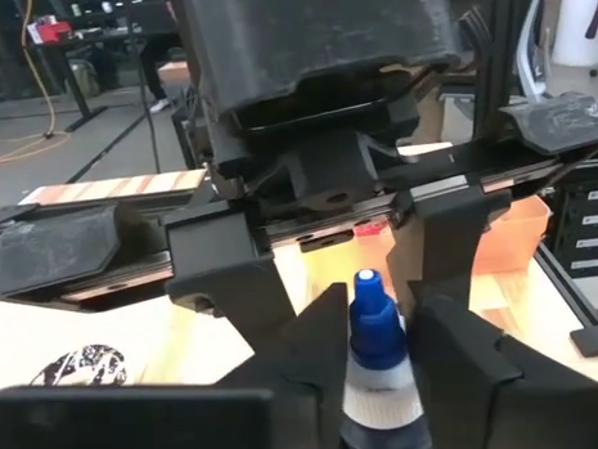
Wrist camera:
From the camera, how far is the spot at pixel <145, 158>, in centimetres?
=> 344.1 centimetres
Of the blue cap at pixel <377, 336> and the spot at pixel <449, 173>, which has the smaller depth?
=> the blue cap at pixel <377, 336>
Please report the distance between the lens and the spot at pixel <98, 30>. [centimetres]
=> 423.1 centimetres
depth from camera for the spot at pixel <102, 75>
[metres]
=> 5.015 metres
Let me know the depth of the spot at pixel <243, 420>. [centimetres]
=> 3.6 centimetres
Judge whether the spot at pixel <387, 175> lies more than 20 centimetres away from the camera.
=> no
